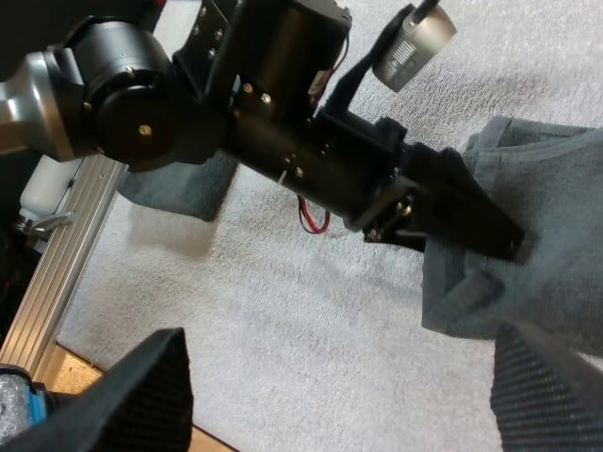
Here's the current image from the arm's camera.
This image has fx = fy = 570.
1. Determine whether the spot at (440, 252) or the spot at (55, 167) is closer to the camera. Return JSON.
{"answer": "spot at (440, 252)"}
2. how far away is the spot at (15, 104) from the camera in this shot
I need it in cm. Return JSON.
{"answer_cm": 29.6}
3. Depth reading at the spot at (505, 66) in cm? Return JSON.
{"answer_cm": 44.1}
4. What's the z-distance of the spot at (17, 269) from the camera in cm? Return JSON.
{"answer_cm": 122.0}
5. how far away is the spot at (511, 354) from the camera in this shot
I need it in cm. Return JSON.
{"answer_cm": 10.9}
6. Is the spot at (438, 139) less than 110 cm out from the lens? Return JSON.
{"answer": true}
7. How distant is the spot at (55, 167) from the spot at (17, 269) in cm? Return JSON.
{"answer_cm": 23.3}
